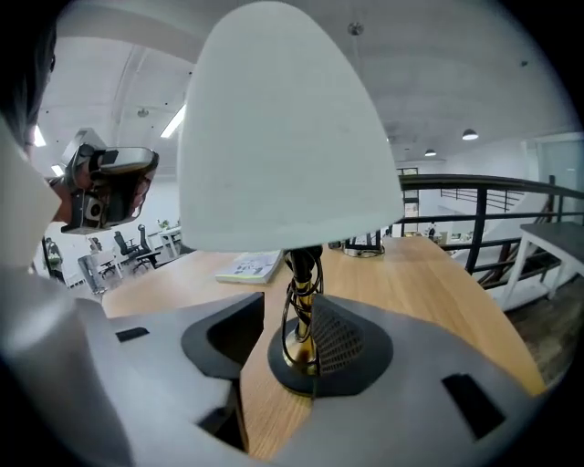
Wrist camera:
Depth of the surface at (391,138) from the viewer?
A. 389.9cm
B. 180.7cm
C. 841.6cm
A. 389.9cm
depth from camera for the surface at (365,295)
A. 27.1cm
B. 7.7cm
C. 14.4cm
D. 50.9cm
A. 27.1cm
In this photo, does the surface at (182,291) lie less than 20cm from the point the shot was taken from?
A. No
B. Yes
A. No
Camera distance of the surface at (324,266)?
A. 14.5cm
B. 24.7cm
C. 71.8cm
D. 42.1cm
D. 42.1cm
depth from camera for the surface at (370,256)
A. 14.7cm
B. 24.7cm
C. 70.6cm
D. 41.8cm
D. 41.8cm
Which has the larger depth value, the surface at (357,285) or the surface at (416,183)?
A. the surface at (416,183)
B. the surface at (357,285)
A. the surface at (416,183)
